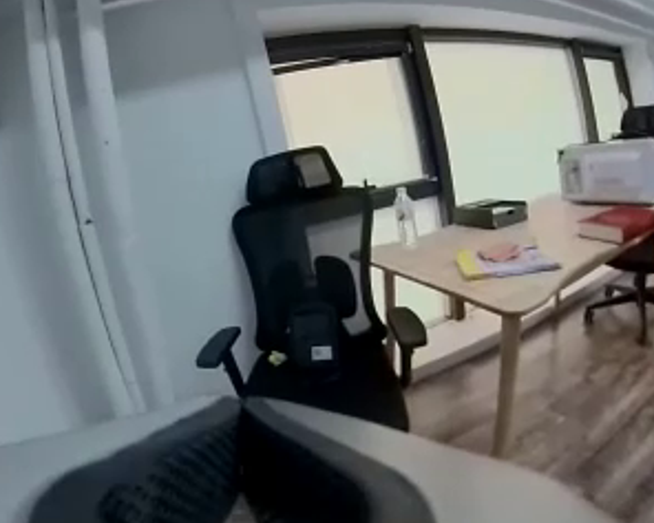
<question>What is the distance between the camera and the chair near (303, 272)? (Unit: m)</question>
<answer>The depth is 1.235 m.</answer>
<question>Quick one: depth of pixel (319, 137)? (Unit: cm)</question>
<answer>I'd estimate 165.6 cm.</answer>
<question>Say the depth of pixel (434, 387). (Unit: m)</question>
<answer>About 1.671 m.</answer>
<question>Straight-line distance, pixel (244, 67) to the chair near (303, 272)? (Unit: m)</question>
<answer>0.847 m</answer>
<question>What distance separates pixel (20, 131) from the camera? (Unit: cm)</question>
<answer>It's roughly 89.1 cm from the lens.</answer>
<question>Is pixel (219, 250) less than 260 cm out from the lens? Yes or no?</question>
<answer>yes</answer>
